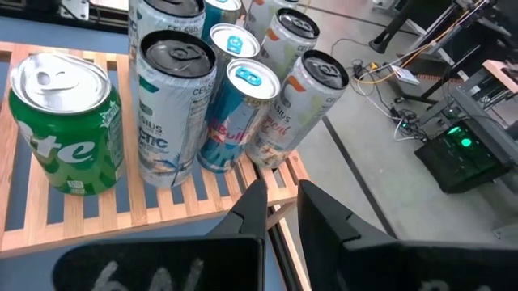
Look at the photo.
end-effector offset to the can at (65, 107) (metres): 0.14 left, 0.02 up, 0.07 forward
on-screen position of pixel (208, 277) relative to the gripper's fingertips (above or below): below
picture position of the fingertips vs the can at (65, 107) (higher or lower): lower
